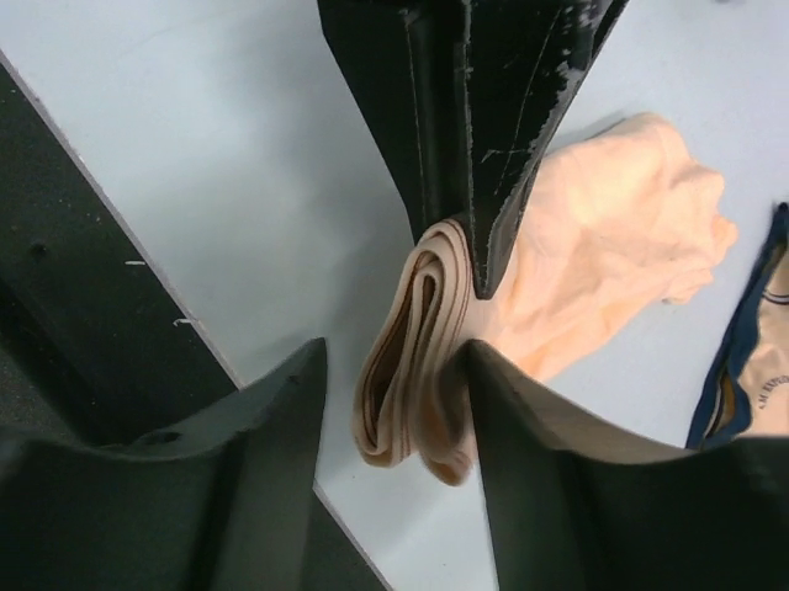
- How much left-right adjustment before the fingers are lined up with the peach cloth at pixel <623, 233>?
(1) right by 4.1 inches
(2) left by 4.1 inches
- (1) right by 4.1 inches
- How far ahead along the tool axis is the peach cloth at pixel <623, 233> from the TCP?
(1) 1.1 inches
(2) 3.3 inches
(3) 1.9 inches
- (2) 3.3 inches
